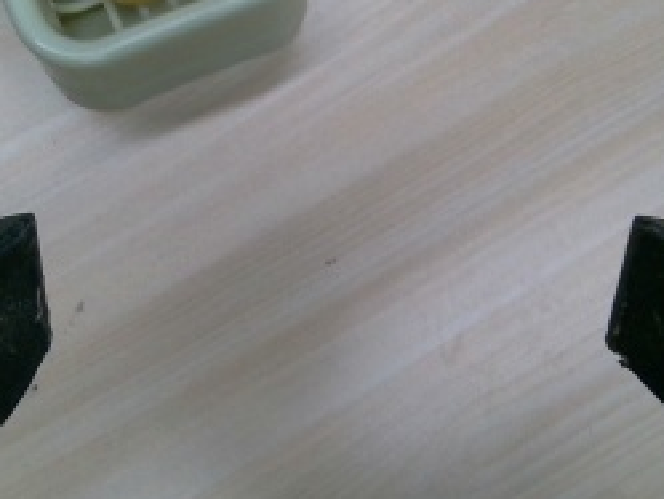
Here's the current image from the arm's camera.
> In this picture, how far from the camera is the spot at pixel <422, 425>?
The spot at pixel <422, 425> has a depth from the camera of 182 millimeters.
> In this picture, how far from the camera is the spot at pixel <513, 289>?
The spot at pixel <513, 289> has a depth from the camera of 189 millimeters.
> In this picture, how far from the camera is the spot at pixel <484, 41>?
The spot at pixel <484, 41> has a depth from the camera of 194 millimeters.
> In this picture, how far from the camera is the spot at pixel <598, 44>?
The spot at pixel <598, 44> has a depth from the camera of 199 millimeters.
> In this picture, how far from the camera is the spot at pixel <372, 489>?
The spot at pixel <372, 489> has a depth from the camera of 179 millimeters.
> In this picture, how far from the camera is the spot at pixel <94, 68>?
The spot at pixel <94, 68> has a depth from the camera of 145 millimeters.
